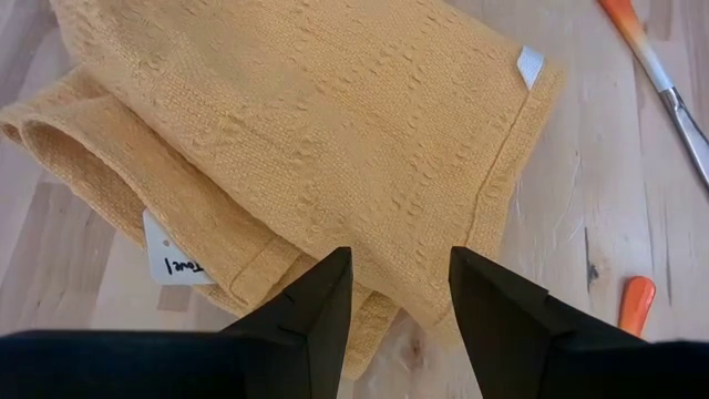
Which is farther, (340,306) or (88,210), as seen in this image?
(88,210)

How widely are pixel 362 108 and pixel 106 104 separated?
0.390 feet

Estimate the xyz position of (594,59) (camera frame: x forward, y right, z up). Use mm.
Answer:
(250, 167, 101)

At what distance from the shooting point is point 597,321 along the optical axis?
6.1 cm

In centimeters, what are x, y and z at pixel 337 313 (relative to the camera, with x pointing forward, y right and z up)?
(8.1, -0.5, -2.5)

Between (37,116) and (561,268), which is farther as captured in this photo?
(561,268)

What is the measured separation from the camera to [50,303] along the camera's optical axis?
174 mm

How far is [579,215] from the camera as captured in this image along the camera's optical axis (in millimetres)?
220

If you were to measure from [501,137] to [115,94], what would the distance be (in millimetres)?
183

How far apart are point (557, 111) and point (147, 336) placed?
0.865 feet

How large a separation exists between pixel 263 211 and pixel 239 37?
8.5 centimetres

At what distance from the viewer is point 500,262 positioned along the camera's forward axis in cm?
20.7

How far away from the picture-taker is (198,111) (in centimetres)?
14.3

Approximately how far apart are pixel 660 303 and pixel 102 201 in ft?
1.007

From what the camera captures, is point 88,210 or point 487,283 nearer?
point 487,283

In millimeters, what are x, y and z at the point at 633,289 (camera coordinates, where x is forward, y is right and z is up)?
(210, 163, -51)

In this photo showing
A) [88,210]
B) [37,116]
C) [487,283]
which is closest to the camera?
[487,283]

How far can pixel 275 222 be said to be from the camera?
0.160 metres

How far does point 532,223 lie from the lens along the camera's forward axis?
215mm

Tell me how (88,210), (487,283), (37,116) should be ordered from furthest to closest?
(88,210) → (37,116) → (487,283)

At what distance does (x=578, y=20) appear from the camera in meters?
0.257

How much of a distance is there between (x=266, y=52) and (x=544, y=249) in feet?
0.621

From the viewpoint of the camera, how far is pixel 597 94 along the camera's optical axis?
244mm
